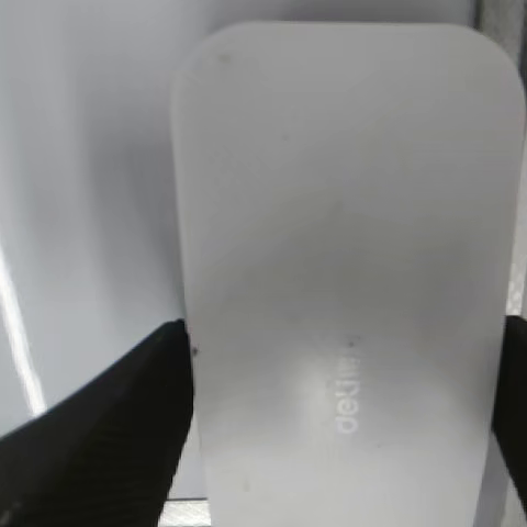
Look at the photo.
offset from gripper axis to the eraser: right by 0.001 m, up by 0.029 m
